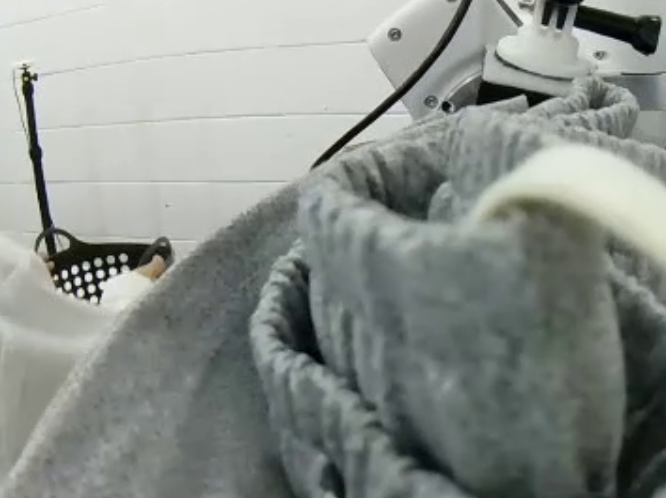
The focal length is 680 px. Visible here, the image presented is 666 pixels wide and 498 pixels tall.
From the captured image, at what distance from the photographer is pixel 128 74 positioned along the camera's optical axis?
1859 mm

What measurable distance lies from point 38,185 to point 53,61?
49.7 centimetres

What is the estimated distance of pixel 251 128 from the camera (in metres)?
1.768

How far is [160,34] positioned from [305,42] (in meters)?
0.435

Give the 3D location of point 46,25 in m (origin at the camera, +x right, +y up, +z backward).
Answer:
(-0.893, 0.702, -1.916)

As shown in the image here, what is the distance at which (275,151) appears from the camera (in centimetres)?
176.2

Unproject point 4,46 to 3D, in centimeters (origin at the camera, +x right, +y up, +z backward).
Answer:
(-108.1, 67.7, -199.8)

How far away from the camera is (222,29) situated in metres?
1.719

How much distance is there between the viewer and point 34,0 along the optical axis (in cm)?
190.5

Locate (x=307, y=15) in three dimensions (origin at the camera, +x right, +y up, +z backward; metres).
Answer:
(-0.068, 0.582, -1.632)

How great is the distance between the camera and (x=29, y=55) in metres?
1.970

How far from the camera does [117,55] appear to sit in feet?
6.086

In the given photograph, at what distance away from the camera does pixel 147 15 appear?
1784 millimetres

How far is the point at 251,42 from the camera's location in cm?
170.3
